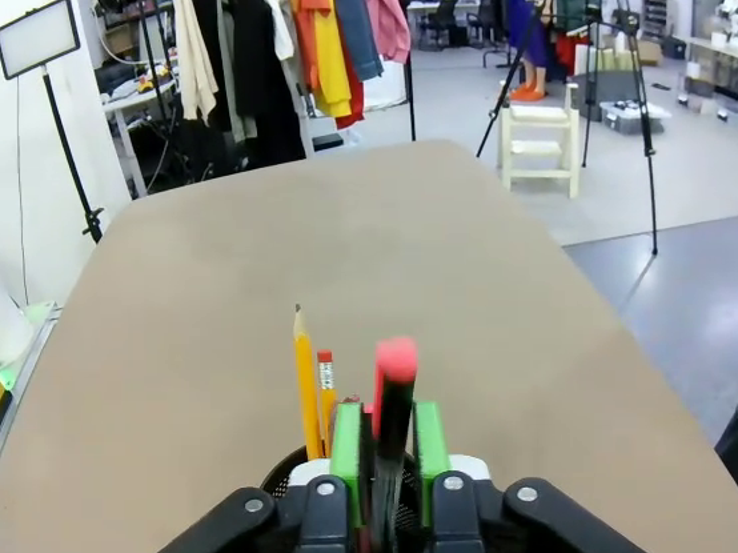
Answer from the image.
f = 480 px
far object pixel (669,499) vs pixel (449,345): pixel (449,345)
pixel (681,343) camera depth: 156 cm
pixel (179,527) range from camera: 29 cm
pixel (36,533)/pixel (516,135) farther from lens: pixel (516,135)
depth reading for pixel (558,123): 232 cm
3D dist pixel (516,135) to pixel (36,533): 312 cm
